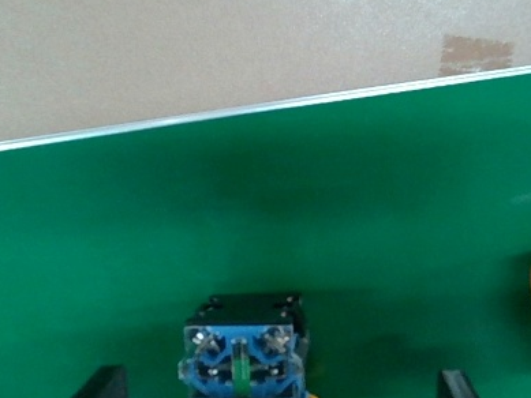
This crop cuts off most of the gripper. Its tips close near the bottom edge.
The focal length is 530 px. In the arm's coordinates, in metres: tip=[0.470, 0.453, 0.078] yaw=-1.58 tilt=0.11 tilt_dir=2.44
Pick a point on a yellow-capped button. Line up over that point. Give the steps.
Yellow-capped button: at (238, 374)
Where the gripper would land: (286, 383)
Error right in the image ≈ -0.010 m
Error up in the image ≈ 0.015 m
Image right, in the arm's axes = (cos(yaw), sin(yaw)) = (cos(-1.58), sin(-1.58)) = (-0.009, -1.000)
Image up, in the arm's axes = (-sin(yaw), cos(yaw)) = (1.000, -0.009)
Move = error right × image right + error up × image up = -0.010 × (-0.009, -1.000) + 0.015 × (1.000, -0.009) = (0.015, 0.010) m
Target = tip + move = (0.470, 0.453) + (0.015, 0.010) = (0.485, 0.463) m
Length of the move = √(0.015² + 0.010²) = 0.018 m
Lined up to begin with (within 0.02 m)? 0.018 < 0.02, so yes
